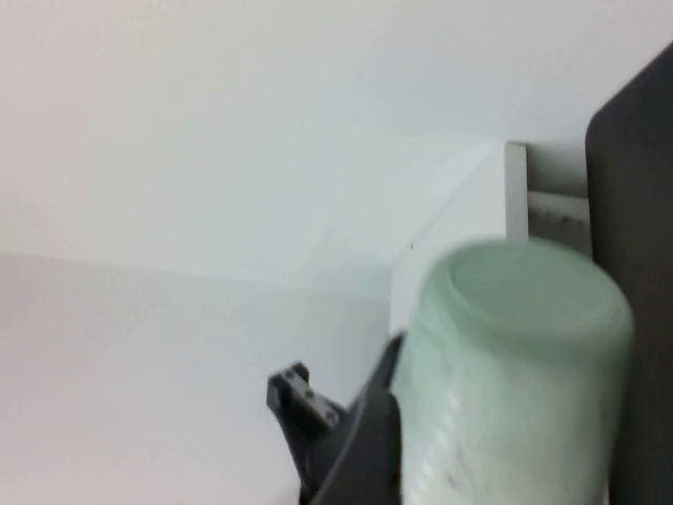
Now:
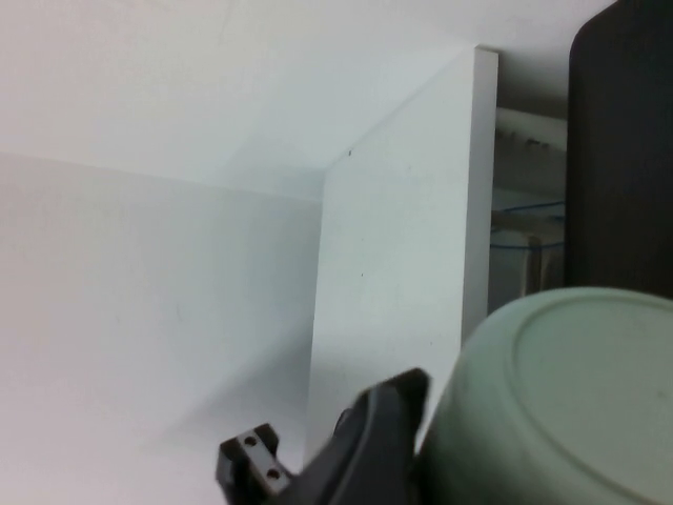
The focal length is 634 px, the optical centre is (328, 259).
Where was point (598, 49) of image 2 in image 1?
[604, 134]
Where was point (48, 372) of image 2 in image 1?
[147, 454]
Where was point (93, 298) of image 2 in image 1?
[187, 386]
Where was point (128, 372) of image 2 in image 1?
[216, 455]
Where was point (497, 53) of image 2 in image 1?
[525, 146]
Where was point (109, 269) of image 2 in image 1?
[202, 360]
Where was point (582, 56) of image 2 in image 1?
[592, 141]
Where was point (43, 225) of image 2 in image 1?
[147, 322]
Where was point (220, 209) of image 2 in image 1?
[298, 306]
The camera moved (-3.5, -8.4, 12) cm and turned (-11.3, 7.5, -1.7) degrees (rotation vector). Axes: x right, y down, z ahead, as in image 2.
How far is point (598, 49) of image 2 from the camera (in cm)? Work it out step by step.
In image 1: (604, 134)
Lens distortion: small
Corrected for the turn = (604, 134) rotated by (11.3, -7.5, 1.7) degrees = (528, 14)
Parallax in x = 528 − 598 = -70 px
Pixels from centre = 528 − 328 = 200 px
Depth = (focal length × move right − pixels from centre × move ahead) / parallax = (634 × (-3.5) − 200 × 12) / (-70) = (-2219 − 2400) / (-70) = -4619 / (-70) = 66.0 cm
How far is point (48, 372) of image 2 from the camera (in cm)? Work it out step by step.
In image 1: (147, 454)
Lens distortion: small
Corrected for the turn = (147, 454) rotated by (11.3, -7.5, 1.7) degrees = (58, 322)
Parallax in y = 322 − 372 = -50 px
Pixels from centre = 322 − 259 = 63 px
Depth = (focal length × move down − pixels from centre × move ahead) / parallax = (634 × (-8.4) − 63 × 12) / (-50) = (-5325.6 − 756) / (-50) = -6081.6 / (-50) = 121.6 cm
